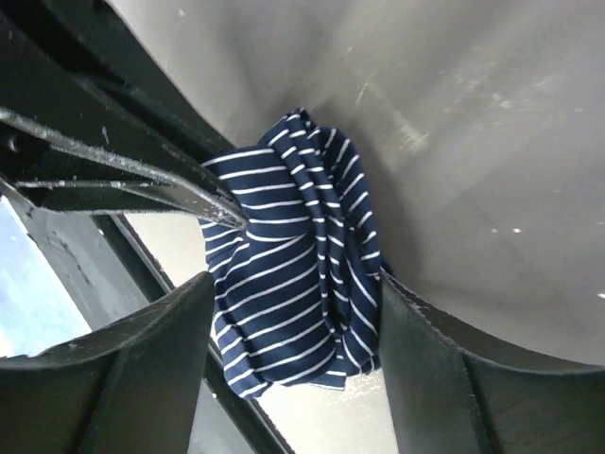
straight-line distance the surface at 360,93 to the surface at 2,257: 50.9 centimetres
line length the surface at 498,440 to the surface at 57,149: 14.3 centimetres
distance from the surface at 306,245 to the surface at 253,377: 5.3 centimetres
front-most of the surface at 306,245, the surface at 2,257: the surface at 306,245
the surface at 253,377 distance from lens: 13.8 centimetres
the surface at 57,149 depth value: 12.1 centimetres
